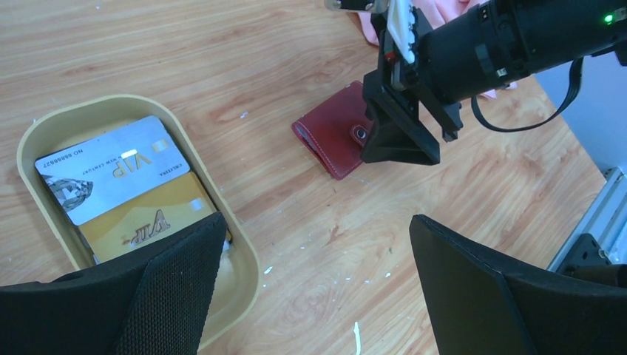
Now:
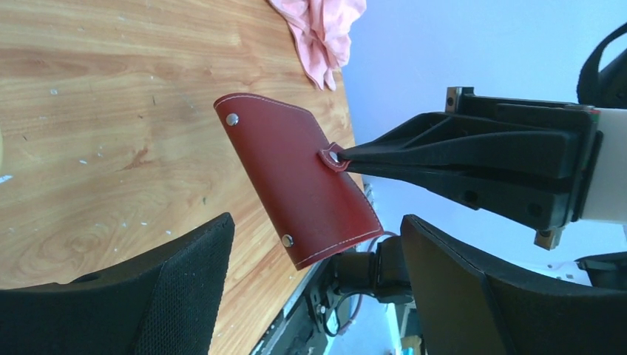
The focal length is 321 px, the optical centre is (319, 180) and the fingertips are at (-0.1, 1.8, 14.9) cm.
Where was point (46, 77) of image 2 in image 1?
[274, 205]
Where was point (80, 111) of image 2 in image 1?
[294, 217]
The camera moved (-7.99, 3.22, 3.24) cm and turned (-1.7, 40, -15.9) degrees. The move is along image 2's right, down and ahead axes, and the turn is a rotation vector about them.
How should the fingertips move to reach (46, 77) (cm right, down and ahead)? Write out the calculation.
Match in image 1: (274, 205)
Lens distortion: small
With the camera's turn undone = (274, 205) rotated by (1.7, -40, 15.9) degrees = (-40, 143)
Disparity in x = -40 − 46 = -86 px
Pixels from centre = -40 − 319 = -359 px
Depth = (focal length × move right − pixels from centre × move ahead) ÷ disparity = (321 × (-7.99) − (-359) × 3.24) ÷ (-86) = (-2564.79 − (-1163.16)) ÷ (-86) = -1401.63 ÷ (-86) = 16.3 cm
Right of the camera ≈ -14.1 cm
Down from the camera ≈ -5.3 cm
From the fingertips = (right, down, depth) − fingertips = (-14.1, -5.3, 16.3) − (-0.1, 1.8, 14.9) = (-14.0, -7.1, 1.4) cm
If I closed now, would that point be between the fingertips? no
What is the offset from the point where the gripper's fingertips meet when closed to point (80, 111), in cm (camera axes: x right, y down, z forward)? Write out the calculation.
Match in image 1: (294, 217)
Lens distortion: small
With the camera's turn undone = (294, 217) rotated by (1.7, -40, 15.9) degrees = (-5, 168)
Disparity in x = -5 − 80 = -85 px
Pixels from centre = -5 − 319 = -324 px
Depth = (focal length × move right − pixels from centre × move ahead) ÷ disparity = (321 × (-7.99) − (-324) × 3.24) ÷ (-85) = (-2564.79 − (-1049.76)) ÷ (-85) = -1515.03 ÷ (-85) = 17.8 cm
Right of the camera ≈ -13.4 cm
Down from the camera ≈ -3.9 cm
From the fingertips = (right, down, depth) − fingertips = (-13.4, -3.9, 17.8) − (-0.1, 1.8, 14.9) = (-13.3, -5.7, 2.9) cm
If I closed now, would that point be between the fingertips? no
